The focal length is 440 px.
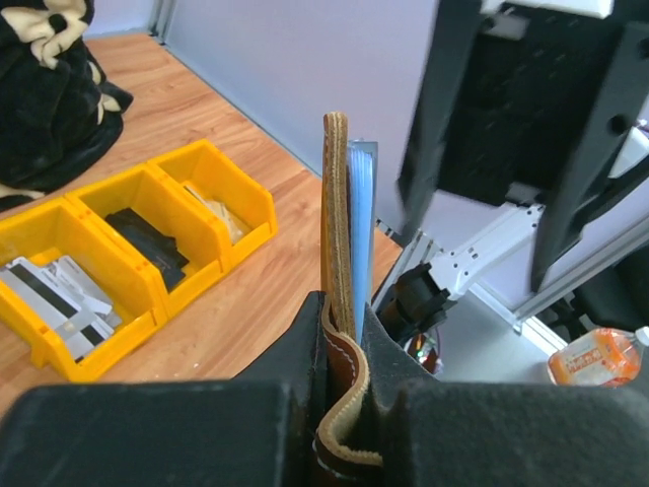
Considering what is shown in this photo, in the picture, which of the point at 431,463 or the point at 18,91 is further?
the point at 18,91

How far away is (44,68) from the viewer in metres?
0.49

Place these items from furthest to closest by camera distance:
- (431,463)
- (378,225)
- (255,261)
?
(378,225)
(255,261)
(431,463)

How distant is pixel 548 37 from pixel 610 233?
0.72 meters

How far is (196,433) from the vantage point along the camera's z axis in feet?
0.10

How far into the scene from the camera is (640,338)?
75.2 centimetres

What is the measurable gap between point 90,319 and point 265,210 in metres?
0.29

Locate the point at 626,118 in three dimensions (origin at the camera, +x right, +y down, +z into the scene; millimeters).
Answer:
(129, -53, 179)

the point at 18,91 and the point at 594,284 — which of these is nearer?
the point at 18,91

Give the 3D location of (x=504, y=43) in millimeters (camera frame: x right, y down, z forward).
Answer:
(86, -96, 205)

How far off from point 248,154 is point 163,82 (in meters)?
0.22

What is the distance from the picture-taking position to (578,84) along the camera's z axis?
201 mm

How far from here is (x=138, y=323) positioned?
489mm

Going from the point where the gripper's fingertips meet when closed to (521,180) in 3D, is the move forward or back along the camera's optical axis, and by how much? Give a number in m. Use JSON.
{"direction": "forward", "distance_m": 0.079}

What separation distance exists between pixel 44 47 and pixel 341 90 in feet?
1.77

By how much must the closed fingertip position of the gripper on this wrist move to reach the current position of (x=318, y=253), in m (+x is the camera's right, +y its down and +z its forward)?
(-0.016, -0.003, 0.617)

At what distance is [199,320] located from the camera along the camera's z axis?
0.58 meters

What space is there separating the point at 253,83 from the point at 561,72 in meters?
0.86

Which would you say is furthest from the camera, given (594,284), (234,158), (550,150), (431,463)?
(594,284)

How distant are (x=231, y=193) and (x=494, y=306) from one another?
0.60 meters

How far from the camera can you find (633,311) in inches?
86.58

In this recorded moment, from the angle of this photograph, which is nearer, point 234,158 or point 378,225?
point 234,158

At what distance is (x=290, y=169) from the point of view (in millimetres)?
880

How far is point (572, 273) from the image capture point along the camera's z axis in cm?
84.2

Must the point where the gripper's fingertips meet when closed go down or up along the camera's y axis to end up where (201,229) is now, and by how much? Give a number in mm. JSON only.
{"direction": "up", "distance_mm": 38}

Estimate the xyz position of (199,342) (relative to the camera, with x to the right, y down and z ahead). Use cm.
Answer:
(-15.7, 12.5, 55.8)

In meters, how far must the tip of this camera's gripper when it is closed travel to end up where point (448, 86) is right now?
0.12
